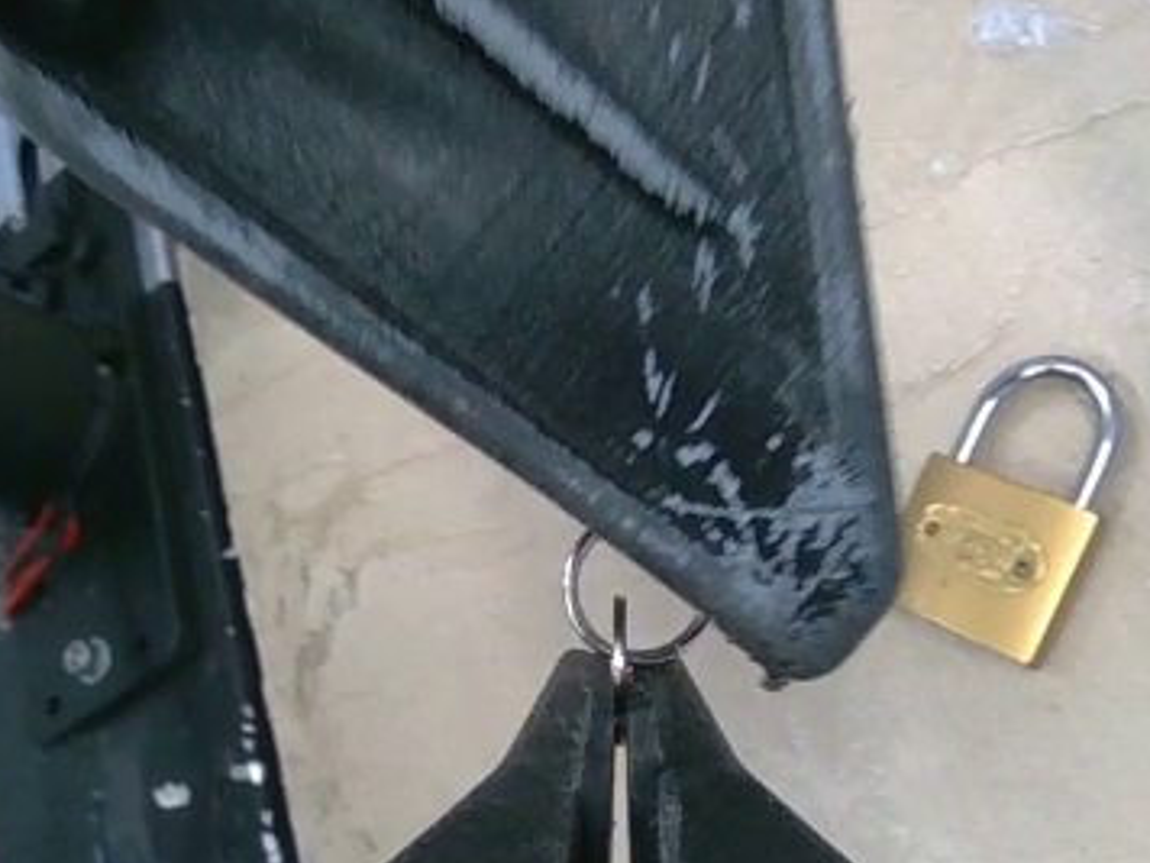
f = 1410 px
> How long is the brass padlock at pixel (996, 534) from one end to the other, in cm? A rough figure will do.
6 cm
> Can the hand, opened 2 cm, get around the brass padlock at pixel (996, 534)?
No
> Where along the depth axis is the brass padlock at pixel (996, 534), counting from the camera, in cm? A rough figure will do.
26 cm
